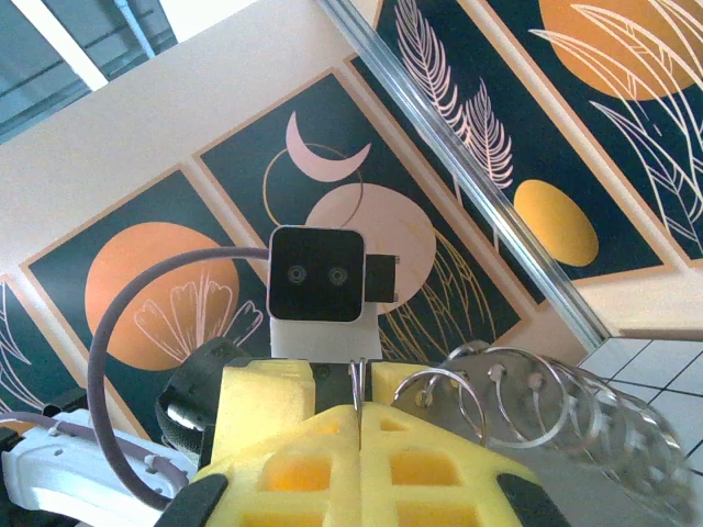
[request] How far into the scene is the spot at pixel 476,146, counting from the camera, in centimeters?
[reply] 79.9
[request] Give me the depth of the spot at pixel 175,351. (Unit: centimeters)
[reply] 75.3
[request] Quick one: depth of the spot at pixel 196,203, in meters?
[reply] 0.788
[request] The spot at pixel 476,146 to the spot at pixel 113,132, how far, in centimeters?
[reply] 66.2
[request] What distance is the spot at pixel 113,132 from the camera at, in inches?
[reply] 30.7
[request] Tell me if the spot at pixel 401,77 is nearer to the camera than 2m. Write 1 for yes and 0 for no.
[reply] 1
